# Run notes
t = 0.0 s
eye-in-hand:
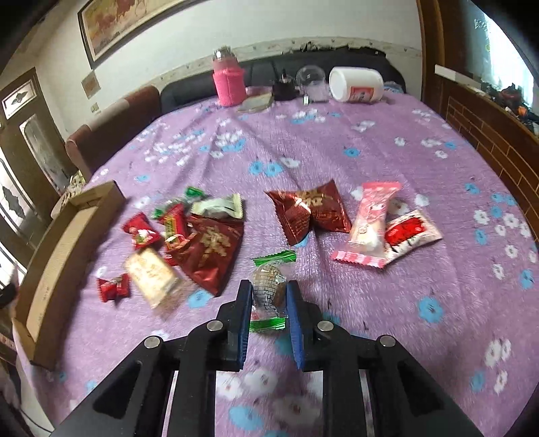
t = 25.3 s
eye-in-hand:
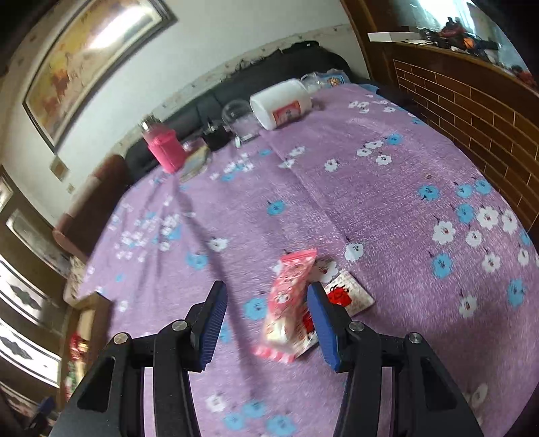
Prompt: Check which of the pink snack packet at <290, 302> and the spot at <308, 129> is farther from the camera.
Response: spot at <308, 129>

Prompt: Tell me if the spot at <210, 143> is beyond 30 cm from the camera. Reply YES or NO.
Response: YES

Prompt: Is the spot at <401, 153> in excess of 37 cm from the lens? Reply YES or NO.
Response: NO

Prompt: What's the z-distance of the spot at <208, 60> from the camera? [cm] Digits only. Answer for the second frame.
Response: 109.3

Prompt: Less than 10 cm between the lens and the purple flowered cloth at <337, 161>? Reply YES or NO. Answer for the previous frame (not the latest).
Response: NO

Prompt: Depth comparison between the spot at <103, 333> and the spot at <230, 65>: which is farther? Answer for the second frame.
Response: spot at <230, 65>

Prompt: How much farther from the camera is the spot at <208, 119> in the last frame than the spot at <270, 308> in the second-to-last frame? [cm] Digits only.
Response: 108.9

